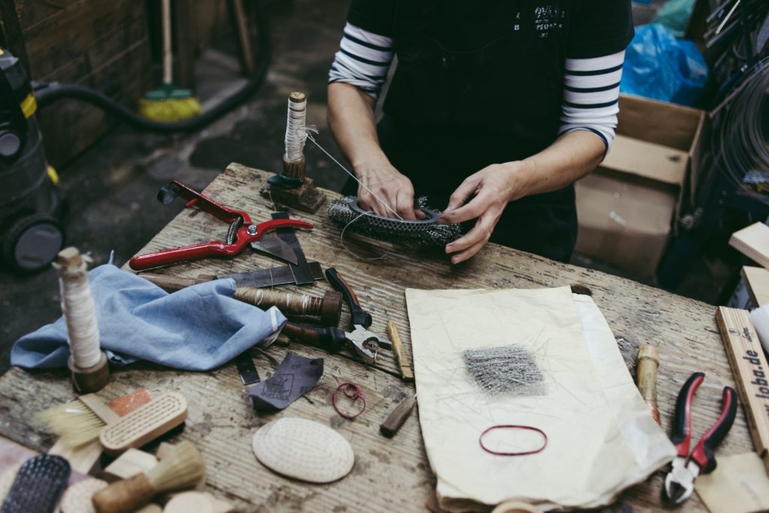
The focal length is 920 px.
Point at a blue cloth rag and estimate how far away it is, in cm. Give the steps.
Position in the image: (158, 324)
Edges: (18, 340), (285, 319)
Size in the image = √((285 − 18)² + (340 − 319)²) = 268 px
Physical size ≈ 29.7 cm
Distance from the camera = focal length × physical size ÷ size in the image = 920 × 29.7 ÷ 268 = 102.0 cm
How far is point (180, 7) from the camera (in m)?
2.350
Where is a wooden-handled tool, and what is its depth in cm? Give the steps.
Position in the image: (264, 297)
Edges: (140, 276), (340, 311)
Size in the image = √((340 − 140)² + (311 − 276)²) = 203 px
Physical size ≈ 23.5 cm
Distance from the camera = focal length × physical size ÷ size in the image = 920 × 23.5 ÷ 203 = 106.5 cm
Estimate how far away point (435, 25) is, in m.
1.296
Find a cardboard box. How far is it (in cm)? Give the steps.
Position in the image: (640, 184)
Edges: (607, 262), (672, 103)
Size in the image = √((672 − 607)² + (262 − 103)²) = 172 px
Physical size ≈ 36.0 cm
Distance from the camera = focal length × physical size ÷ size in the image = 920 × 36.0 ÷ 172 = 192.6 cm
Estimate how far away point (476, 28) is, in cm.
126.8
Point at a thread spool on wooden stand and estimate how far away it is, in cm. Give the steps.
Position in the image: (80, 324)
Edges: (67, 247), (92, 391)
Size in the image = √((92 − 67)² + (391 − 247)²) = 146 px
Physical size ≈ 14.4 cm
Distance from the camera = focal length × physical size ÷ size in the image = 920 × 14.4 ÷ 146 = 90.7 cm
